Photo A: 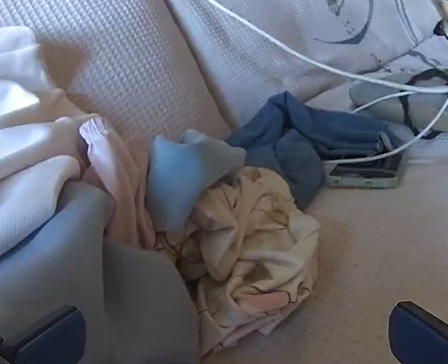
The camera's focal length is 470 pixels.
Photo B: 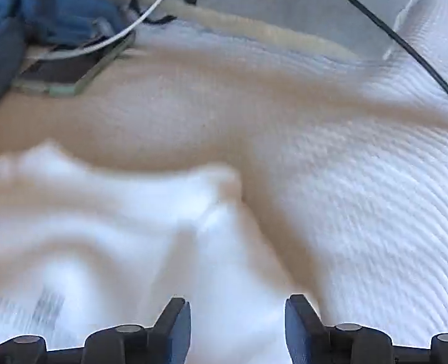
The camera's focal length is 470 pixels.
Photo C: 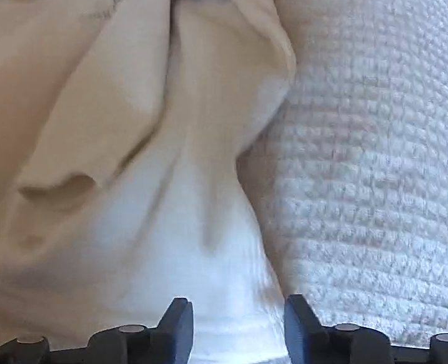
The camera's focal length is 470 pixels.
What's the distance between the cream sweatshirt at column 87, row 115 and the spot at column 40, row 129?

0.061 meters

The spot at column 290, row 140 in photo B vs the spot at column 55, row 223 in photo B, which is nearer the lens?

the spot at column 55, row 223 in photo B

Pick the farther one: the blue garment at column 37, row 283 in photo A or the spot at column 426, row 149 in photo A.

the spot at column 426, row 149 in photo A

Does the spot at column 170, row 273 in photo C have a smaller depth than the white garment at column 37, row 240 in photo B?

yes

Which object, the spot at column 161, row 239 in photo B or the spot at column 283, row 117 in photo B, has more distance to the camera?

the spot at column 283, row 117 in photo B

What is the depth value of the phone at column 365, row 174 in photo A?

0.488 meters

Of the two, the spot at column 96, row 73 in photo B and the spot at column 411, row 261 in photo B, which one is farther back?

the spot at column 96, row 73 in photo B

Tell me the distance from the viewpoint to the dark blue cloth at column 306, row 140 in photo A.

0.556 meters

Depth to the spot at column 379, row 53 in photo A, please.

0.992 meters

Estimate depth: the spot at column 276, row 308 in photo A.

0.295 meters

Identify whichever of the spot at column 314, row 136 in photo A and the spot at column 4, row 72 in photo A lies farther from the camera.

the spot at column 314, row 136 in photo A

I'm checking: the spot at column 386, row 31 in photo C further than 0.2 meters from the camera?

yes

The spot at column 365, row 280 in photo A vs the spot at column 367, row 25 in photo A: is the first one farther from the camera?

no

